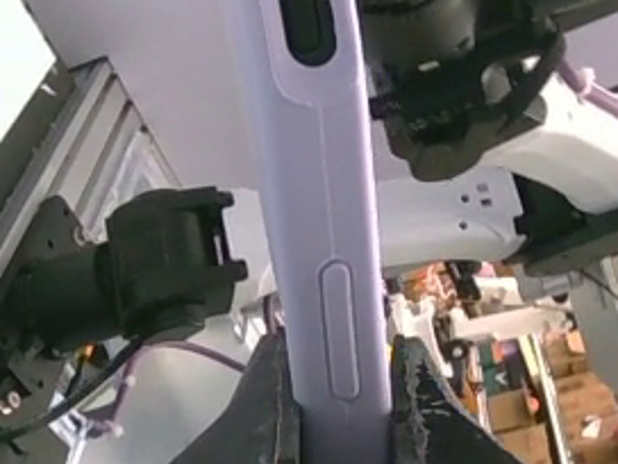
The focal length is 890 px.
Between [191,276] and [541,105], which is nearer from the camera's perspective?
[541,105]

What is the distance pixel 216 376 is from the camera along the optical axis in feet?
2.825

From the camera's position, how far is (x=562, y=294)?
116.5cm

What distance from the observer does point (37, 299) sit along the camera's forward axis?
0.576 m

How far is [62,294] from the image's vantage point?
1.880 ft

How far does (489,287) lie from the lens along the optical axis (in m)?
1.545

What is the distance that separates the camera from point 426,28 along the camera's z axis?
31.6 centimetres

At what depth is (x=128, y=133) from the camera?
0.837m

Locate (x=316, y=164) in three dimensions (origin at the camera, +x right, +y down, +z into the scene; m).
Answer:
(0.001, -0.008, 0.100)

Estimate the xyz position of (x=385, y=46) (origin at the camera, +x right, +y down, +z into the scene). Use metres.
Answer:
(0.029, -0.068, 0.327)

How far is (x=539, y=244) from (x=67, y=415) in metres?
0.335

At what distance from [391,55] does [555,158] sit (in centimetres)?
18.5

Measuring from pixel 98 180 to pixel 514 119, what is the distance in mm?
465

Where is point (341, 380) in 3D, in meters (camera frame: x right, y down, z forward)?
(0.004, 0.018, 0.109)

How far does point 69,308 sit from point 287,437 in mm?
499

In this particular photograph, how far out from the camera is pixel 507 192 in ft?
1.869

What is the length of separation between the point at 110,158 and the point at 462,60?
502 mm

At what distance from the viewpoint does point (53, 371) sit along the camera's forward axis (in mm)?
591
